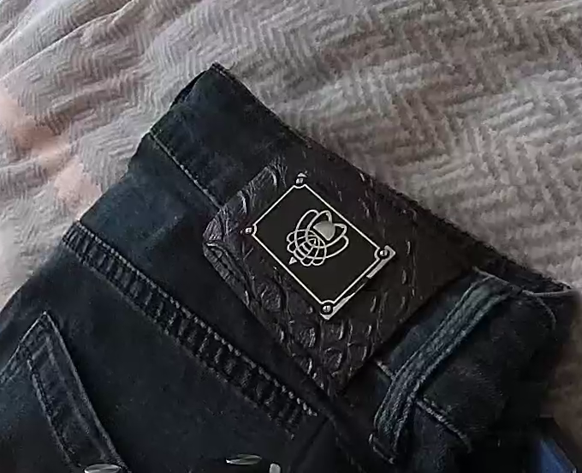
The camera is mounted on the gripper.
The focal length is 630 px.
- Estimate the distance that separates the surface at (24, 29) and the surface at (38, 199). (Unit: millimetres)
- 250 millimetres.
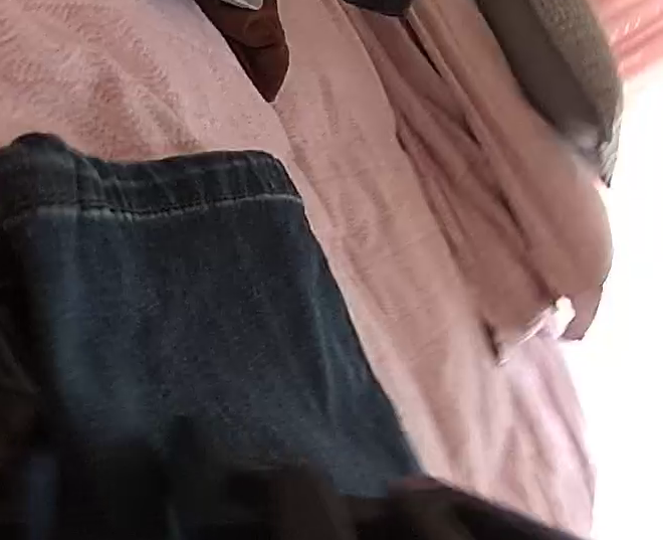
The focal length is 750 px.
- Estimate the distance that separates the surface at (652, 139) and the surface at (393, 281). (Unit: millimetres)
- 1493 millimetres.
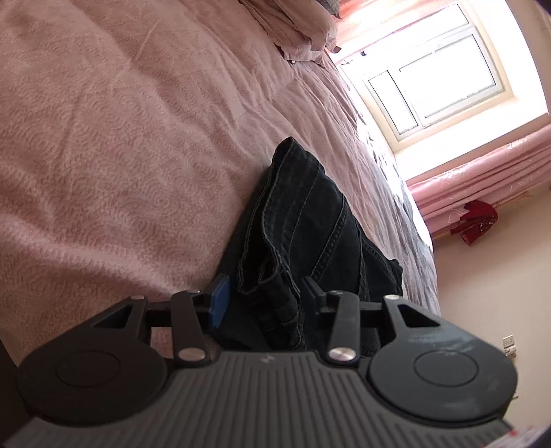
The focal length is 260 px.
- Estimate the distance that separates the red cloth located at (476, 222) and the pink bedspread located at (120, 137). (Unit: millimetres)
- 2473 millimetres.
